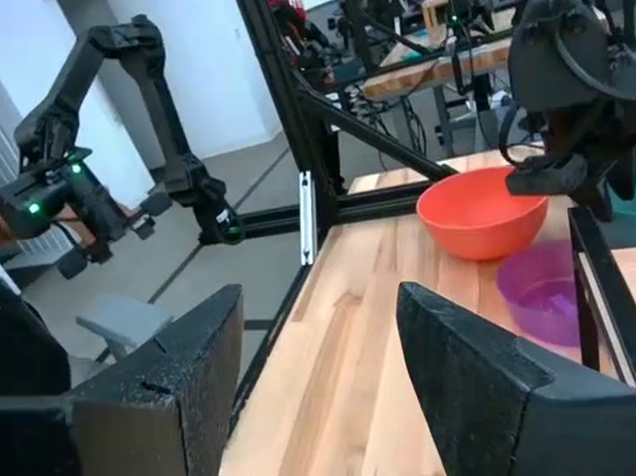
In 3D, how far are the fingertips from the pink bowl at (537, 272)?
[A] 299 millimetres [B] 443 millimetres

B

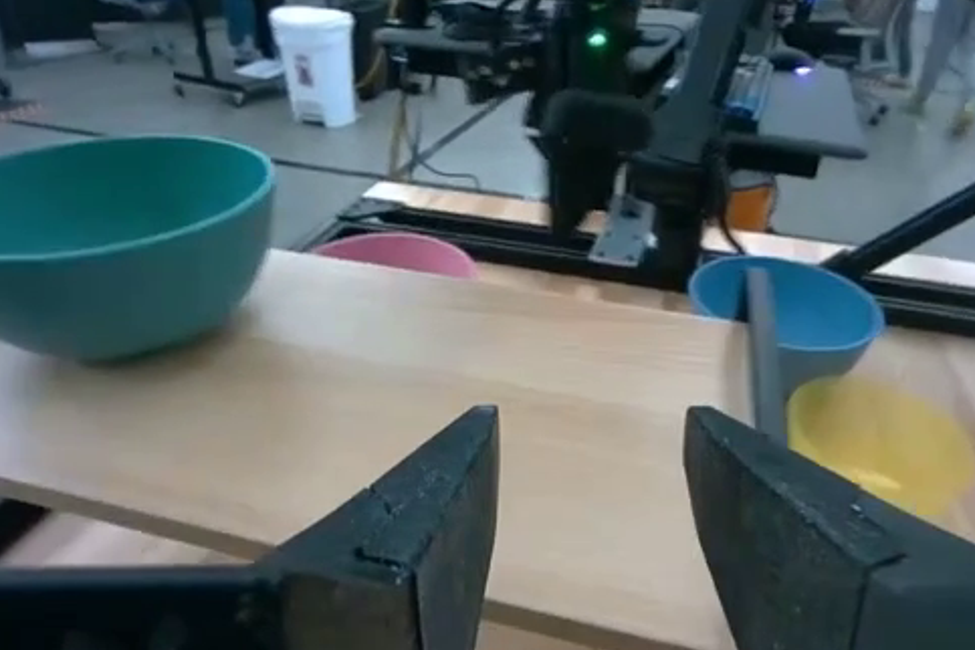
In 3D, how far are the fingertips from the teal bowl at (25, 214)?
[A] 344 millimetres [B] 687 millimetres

A

